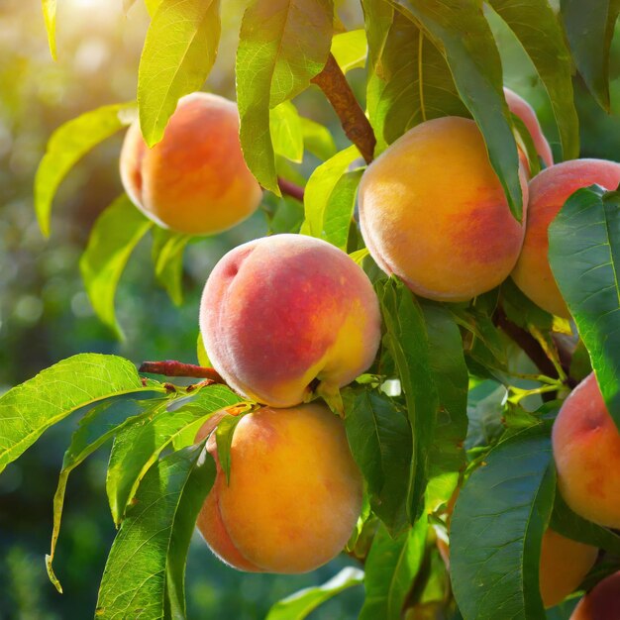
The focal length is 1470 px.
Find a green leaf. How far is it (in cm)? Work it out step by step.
Location: (411, 380)
Edge pixels: (399, 281), (417, 517)
Size in pixels = sqrt((417 - 399)^2 + (517 - 281)^2) = 237 px
Real size ≈ 9.4 cm
Distance = focal length * real size / size in pixels = 1470 * 9.4 / 237 = 58.3 cm
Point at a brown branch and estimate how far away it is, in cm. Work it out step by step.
Location: (347, 108)
Edge pixels: (325, 65), (371, 160)
Size in pixels = sqrt((371 - 325)^2 + (160 - 65)^2) = 106 px
Real size ≈ 4.7 cm
Distance = focal length * real size / size in pixels = 1470 * 4.7 / 106 = 65.2 cm
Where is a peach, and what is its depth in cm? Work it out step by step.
Location: (440, 212)
Edge pixels: (412, 129), (469, 297)
Size in pixels = sqrt((469 - 412)^2 + (297 - 129)^2) = 177 px
Real size ≈ 7.4 cm
Distance = focal length * real size / size in pixels = 1470 * 7.4 / 177 = 61.5 cm
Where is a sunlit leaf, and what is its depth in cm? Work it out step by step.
Location: (592, 279)
Edge pixels: (580, 190), (618, 426)
Size in pixels = sqrt((618 - 580)^2 + (426 - 190)^2) = 239 px
Real size ≈ 9.0 cm
Distance = focal length * real size / size in pixels = 1470 * 9.0 / 239 = 55.4 cm
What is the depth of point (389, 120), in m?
0.659
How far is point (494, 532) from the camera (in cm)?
57.7
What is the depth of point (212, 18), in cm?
62.6
